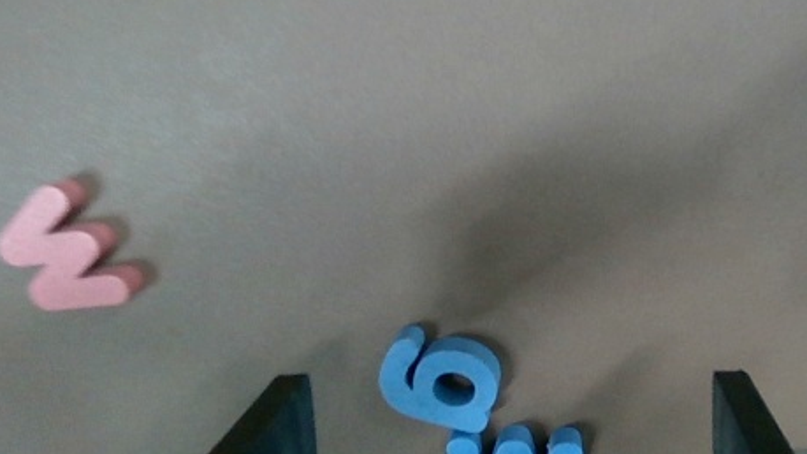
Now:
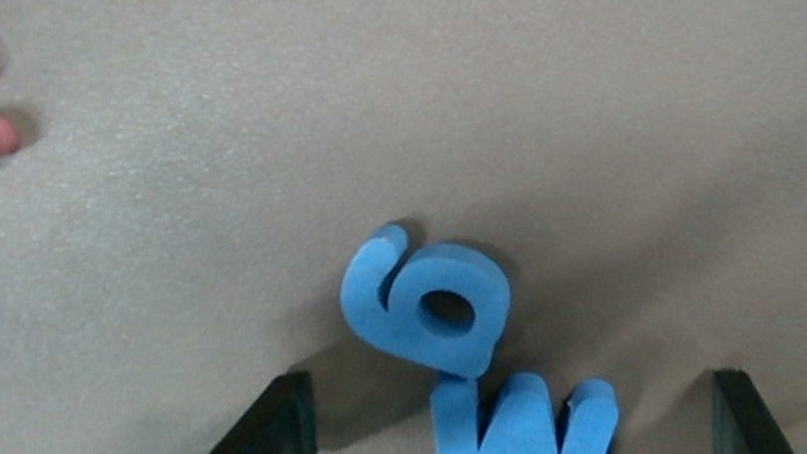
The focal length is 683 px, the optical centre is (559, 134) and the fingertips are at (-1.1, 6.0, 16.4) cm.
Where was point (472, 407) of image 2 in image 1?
out of view
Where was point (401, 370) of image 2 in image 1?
[424, 429]
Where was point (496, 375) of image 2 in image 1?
[493, 429]
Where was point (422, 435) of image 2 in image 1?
out of view
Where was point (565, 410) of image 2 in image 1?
[544, 451]
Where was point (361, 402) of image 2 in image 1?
[395, 452]
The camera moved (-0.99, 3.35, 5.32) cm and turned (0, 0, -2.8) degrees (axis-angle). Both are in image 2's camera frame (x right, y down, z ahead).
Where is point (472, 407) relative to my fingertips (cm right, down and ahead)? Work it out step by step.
Same point in image 1: out of view, so can't triangulate
Depth ~ 13.9 cm
Right of the camera = (x - centre x) * depth / focal length = (472 - 559) * 13.9 / 683 = -1.8 cm
Down from the camera = (y - centre y) * depth / focal length = (407 - 134) * 13.9 / 683 = 5.6 cm
From the fingertips = (right, down, depth) - fingertips = (-1.8, 5.6, 13.9) - (-1.1, 6.0, 16.4) = (-0.7, -0.4, -2.5) cm
Between the fingers? yes
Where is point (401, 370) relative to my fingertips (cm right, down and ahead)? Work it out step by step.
Same point in image 1: (424, 429)
Lens distortion: small
With the camera's turn undone = (424, 429) rotated by (0, 0, 2.8) degrees = (410, 422)
Shift in y = 422 - 370 = 52 px
Pixels from centre = 422 - 134 = 288 px
Depth = (focal length * move down - pixels from centre * move ahead) / shift = (683 * 3.35 - 288 * 5.32) / 52 = (2288.05 - 1532.16) / 52 = 755.89 / 52 = 14.5 cm
Right of the camera = (x - centre x) * depth / focal length = (401 - 559) * 14.5 / 683 = -3.4 cm
Down from the camera = (y - centre y) * depth / focal length = (370 - 134) * 14.5 / 683 = 5.0 cm
From the fingertips = (right, down, depth) - fingertips = (-3.4, 5.0, 14.5) - (-1.1, 6.0, 16.4) = (-2.3, -1.0, -1.9) cm
Between the fingers? maybe
